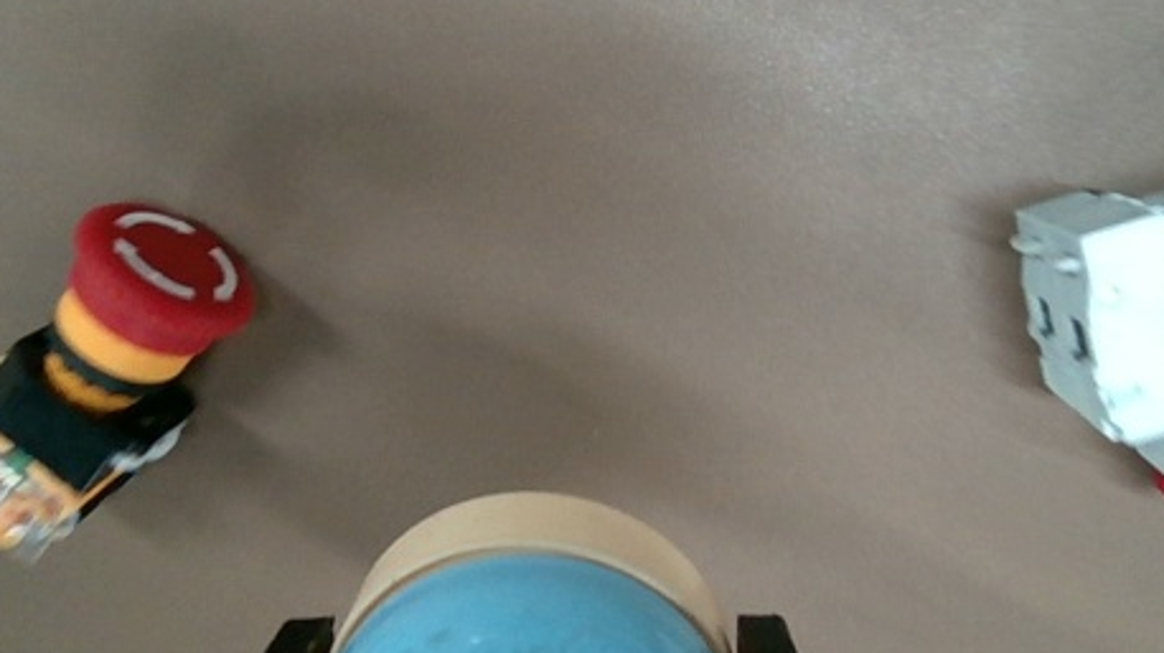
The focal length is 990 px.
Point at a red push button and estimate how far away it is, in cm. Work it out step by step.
Location: (161, 280)
Endpoints: (74, 249), (250, 315)
Span in pixels = √((250 - 74)² + (315 - 249)²) = 188 px
Actual span ≈ 3.6 cm
Depth = focal length × actual span / span in pixels = 990 × 3.6 / 188 = 19.0 cm
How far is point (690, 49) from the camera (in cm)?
20.6
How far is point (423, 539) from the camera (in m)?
0.143
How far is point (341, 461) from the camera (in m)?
0.231
